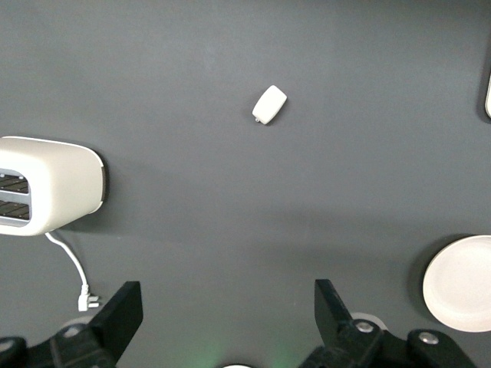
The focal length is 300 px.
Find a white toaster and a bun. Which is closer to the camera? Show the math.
White toaster: pixel (49, 185), depth ≈ 44.4 cm
Bun: pixel (269, 104), depth ≈ 50.7 cm
Depths: 44.4 < 50.7
Answer: white toaster
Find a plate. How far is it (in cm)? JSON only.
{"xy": [462, 282], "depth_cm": 56.6}
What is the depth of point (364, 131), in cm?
53.1
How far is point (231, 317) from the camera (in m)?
0.631
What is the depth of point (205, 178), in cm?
57.3
